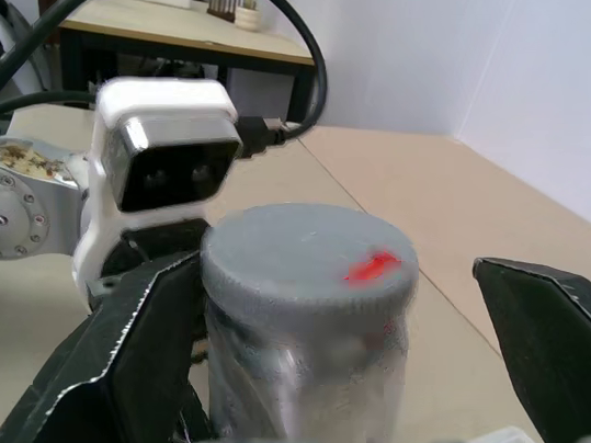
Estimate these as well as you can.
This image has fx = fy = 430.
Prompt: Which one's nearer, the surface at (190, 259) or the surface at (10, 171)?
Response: Looking at the surface at (190, 259) and the surface at (10, 171), what sits nearer the lens is the surface at (190, 259).

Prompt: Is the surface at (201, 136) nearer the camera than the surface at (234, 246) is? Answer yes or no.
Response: no

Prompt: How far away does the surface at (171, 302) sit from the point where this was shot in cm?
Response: The distance from the camera to the surface at (171, 302) is 8.0cm.

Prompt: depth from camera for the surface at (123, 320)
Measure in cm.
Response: From the look of it, the surface at (123, 320) is 6.6cm from the camera.

